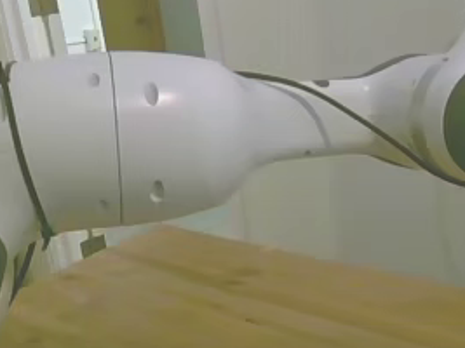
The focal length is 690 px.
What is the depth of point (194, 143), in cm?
39.0
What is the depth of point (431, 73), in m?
0.489
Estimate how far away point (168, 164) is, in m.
0.386
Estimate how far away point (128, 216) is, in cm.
40.1
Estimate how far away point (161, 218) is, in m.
0.413
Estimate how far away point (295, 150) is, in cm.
53.3
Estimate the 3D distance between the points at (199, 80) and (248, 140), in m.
0.053
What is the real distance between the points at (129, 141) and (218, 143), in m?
0.052
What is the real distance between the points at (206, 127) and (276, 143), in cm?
13.4
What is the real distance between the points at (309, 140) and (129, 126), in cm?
19.3
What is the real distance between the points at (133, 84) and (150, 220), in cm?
8.4
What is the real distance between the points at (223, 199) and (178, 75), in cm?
8.4
